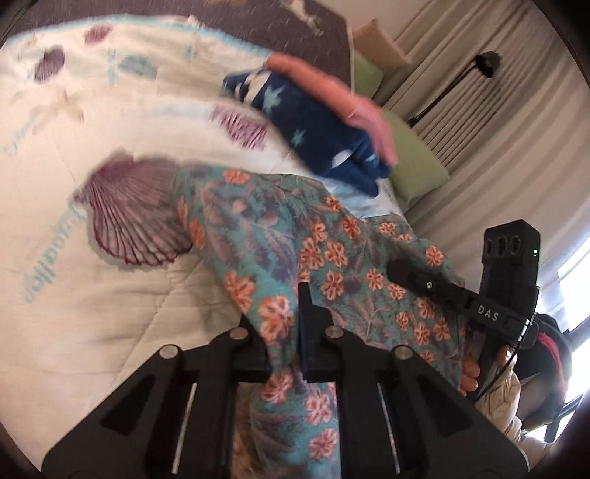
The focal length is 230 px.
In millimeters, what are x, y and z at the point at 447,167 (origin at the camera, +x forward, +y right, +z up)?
(928, 846, 345)

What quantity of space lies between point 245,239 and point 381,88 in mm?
1529

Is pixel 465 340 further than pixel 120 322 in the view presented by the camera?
Yes

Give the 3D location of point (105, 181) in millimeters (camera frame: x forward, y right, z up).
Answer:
(136, -144, 42)

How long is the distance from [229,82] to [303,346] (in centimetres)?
52.8

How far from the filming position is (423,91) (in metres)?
0.963

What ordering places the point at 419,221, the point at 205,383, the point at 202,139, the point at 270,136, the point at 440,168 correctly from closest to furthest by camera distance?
1. the point at 205,383
2. the point at 202,139
3. the point at 270,136
4. the point at 440,168
5. the point at 419,221

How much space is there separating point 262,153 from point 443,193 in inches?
44.64

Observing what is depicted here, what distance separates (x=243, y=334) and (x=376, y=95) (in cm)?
156.3

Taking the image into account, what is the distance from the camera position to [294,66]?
0.981ft

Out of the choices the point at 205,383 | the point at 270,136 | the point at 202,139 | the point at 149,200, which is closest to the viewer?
the point at 205,383

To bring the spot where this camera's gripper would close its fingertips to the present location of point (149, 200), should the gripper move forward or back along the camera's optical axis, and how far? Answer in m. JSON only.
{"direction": "forward", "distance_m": 0.022}

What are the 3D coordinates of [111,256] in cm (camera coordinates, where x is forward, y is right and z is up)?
(11.4, -11.2, -1.5)

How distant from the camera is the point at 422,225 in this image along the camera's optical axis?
3.619 feet

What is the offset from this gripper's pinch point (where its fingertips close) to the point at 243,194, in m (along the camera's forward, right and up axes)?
(0.001, -0.024, 0.057)

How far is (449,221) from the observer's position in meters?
0.980

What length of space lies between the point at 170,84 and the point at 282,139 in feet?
1.083

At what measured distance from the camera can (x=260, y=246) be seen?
4.33 inches

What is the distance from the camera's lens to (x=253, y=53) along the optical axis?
0.551 metres

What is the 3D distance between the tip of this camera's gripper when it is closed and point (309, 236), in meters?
0.042

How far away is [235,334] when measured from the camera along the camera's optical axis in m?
0.079

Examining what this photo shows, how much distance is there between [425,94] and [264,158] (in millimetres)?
1321

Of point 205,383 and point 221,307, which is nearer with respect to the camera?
point 205,383

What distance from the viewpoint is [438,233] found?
103.8 cm

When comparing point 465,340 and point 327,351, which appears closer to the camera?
point 327,351

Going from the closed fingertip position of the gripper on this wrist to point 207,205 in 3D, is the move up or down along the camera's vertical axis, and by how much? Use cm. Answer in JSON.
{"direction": "up", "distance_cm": 5.0}

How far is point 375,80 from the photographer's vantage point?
1016 millimetres
